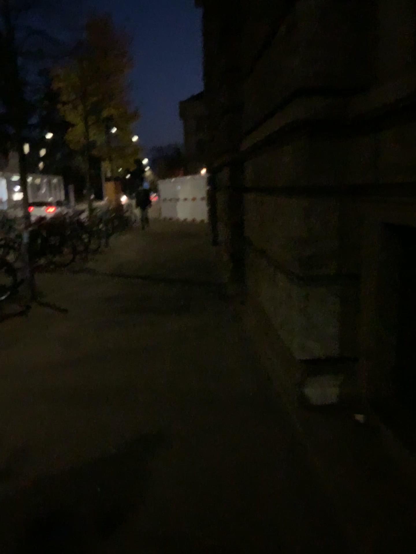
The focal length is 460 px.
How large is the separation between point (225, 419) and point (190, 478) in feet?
1.86

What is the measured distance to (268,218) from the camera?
3.18 meters

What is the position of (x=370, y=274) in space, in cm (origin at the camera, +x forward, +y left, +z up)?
(255, -90, -2)

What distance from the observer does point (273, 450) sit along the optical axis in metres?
2.38

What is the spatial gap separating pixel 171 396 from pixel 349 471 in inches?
51.4

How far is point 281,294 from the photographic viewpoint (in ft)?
9.85

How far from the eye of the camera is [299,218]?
2695 millimetres

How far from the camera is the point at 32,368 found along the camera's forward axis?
3.74 metres

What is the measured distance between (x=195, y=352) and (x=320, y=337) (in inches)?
55.3

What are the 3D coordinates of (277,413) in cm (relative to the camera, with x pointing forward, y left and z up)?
(274, -41, -84)

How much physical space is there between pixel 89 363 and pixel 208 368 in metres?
0.99

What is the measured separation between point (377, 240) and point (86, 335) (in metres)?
3.01

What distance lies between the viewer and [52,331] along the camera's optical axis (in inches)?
186

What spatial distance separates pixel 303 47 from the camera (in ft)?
8.11

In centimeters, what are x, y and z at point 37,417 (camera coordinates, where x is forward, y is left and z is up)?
(290, 106, -92)

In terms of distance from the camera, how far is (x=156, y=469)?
2.28 m

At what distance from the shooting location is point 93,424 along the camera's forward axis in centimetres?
276
